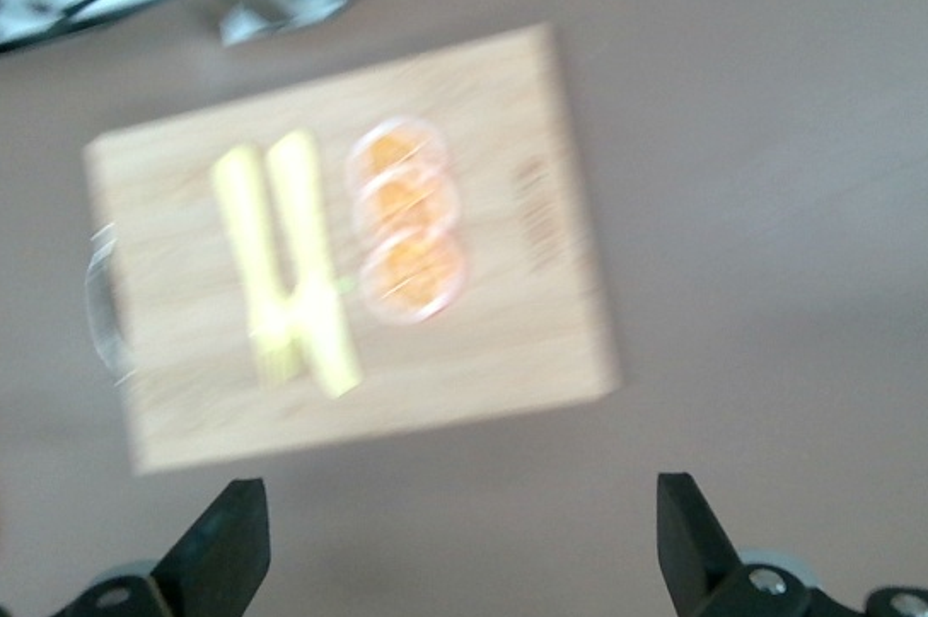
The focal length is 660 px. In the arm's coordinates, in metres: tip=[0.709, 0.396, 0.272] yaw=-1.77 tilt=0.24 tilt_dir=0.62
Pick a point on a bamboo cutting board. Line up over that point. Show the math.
Bamboo cutting board: at (521, 345)
Going straight down, the gripper lands at: (559, 356)
Error right in the image ≈ -0.025 m
Error up in the image ≈ 0.007 m
Image right, in the arm's axes = (cos(yaw), sin(yaw)) = (cos(-1.77), sin(-1.77)) = (-0.198, -0.980)
Image up, in the arm's axes = (-sin(yaw), cos(yaw)) = (0.980, -0.198)
Move = error right × image right + error up × image up = -0.025 × (-0.198, -0.980) + 0.007 × (0.980, -0.198) = (0.012, 0.023) m
New position = tip + move = (0.709, 0.396) + (0.012, 0.023) = (0.721, 0.419) m
Length of the move = √(0.012² + 0.023²) = 0.026 m
Already lined up (within 0.02 m)? 0.026 ≥ 0.02, so no
